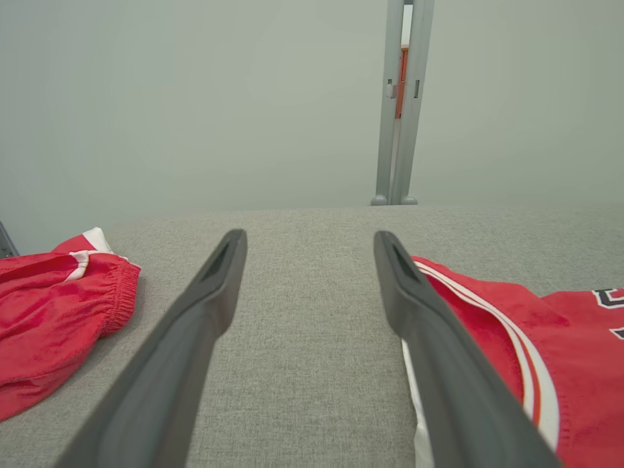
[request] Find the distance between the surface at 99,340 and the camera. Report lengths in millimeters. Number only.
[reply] 252
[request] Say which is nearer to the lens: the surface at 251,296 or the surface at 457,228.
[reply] surface at 251,296
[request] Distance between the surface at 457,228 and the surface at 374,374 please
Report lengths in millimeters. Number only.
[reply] 230
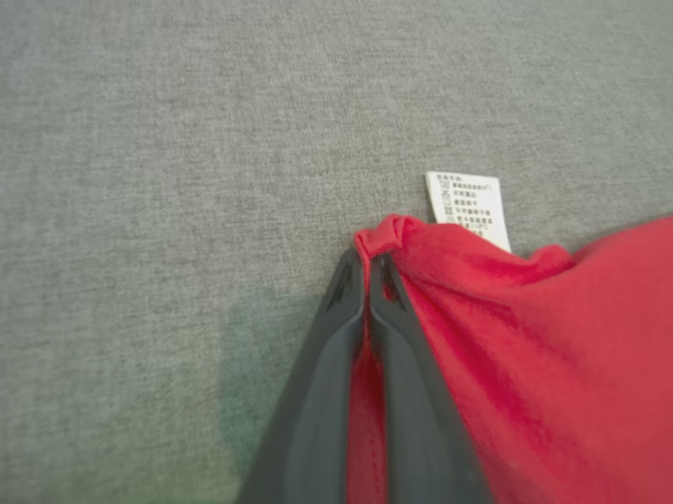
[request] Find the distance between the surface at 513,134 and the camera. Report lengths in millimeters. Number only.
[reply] 119
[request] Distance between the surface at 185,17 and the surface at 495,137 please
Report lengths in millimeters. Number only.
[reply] 113
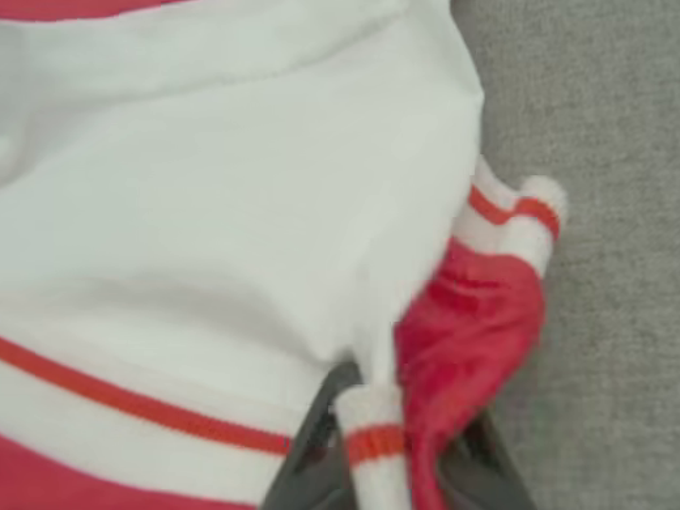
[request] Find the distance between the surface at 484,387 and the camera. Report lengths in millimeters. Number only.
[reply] 84
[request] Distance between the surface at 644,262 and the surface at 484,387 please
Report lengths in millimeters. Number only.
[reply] 43
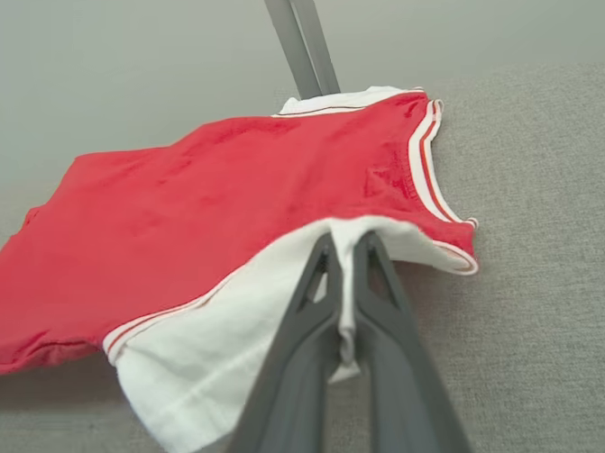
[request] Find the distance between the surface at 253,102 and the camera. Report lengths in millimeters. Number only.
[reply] 836
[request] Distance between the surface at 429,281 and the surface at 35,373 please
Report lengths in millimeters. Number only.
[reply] 259
